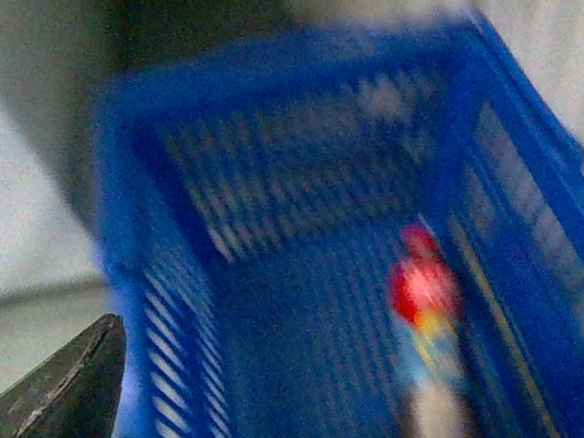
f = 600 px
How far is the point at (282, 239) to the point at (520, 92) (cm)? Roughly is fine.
It comes to 31 cm.
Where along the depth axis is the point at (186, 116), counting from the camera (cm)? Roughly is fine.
I'd estimate 48 cm.
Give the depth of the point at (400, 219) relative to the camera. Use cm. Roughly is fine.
Maybe 67 cm.
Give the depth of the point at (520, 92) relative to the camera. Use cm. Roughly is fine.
Close to 42 cm.
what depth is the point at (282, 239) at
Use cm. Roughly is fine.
About 65 cm.
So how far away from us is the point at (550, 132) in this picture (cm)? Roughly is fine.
I'd say 40 cm.
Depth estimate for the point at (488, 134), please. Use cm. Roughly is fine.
Approximately 48 cm.
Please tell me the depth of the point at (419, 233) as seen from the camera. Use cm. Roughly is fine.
Roughly 63 cm from the viewpoint.
